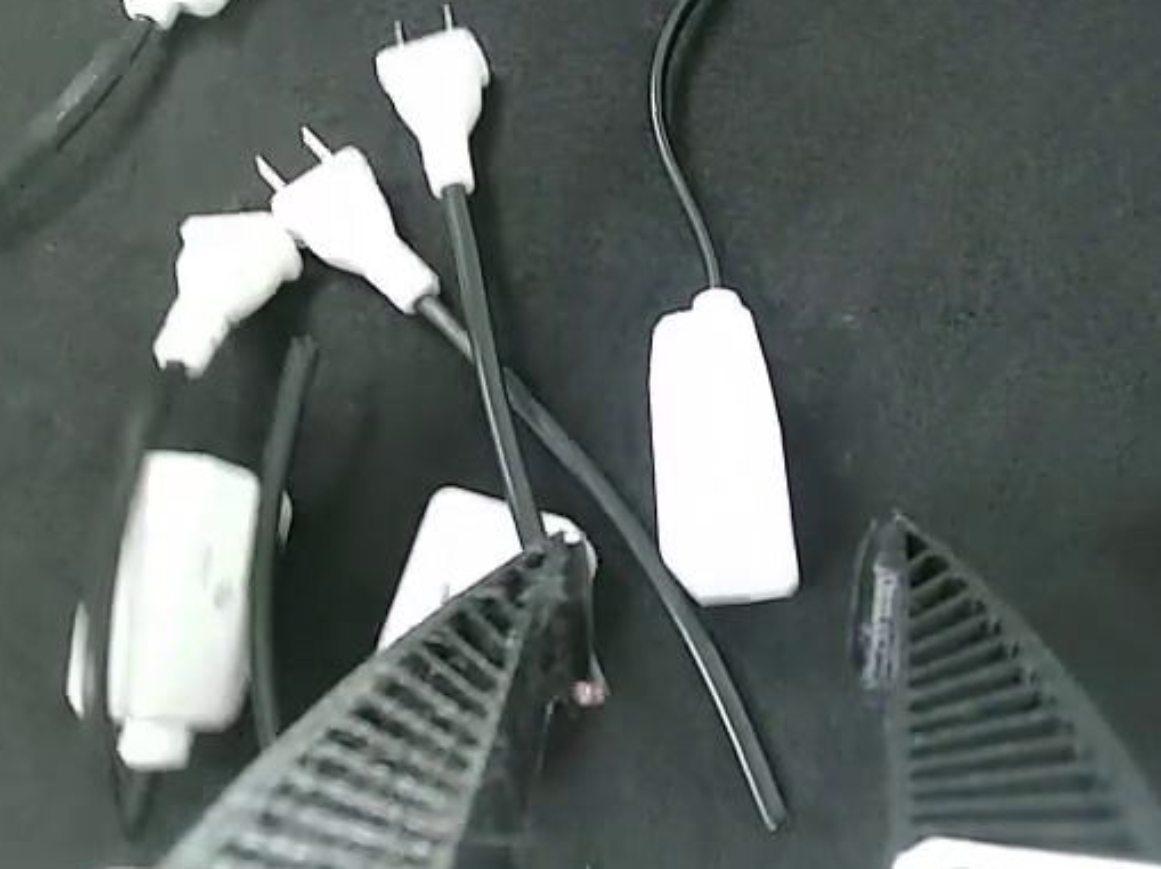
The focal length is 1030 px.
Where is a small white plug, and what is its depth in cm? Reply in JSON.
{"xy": [329, 206], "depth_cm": 22.8}
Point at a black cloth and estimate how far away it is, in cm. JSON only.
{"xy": [1050, 165], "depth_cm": 20.9}
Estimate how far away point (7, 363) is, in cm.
24.2
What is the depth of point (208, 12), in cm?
26.4
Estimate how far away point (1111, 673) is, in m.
0.18
